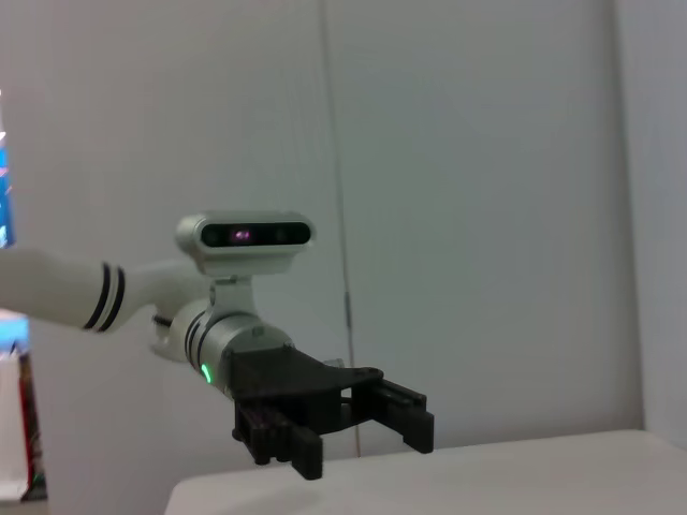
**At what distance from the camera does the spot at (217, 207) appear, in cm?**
About 77.4cm.

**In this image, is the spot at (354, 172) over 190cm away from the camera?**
Nope.

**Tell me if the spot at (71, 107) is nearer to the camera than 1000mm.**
Yep.

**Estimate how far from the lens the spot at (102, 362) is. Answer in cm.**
Its depth is about 78.1cm.

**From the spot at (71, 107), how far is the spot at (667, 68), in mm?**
It comes to 672mm.

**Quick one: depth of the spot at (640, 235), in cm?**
It's 80.8cm away.

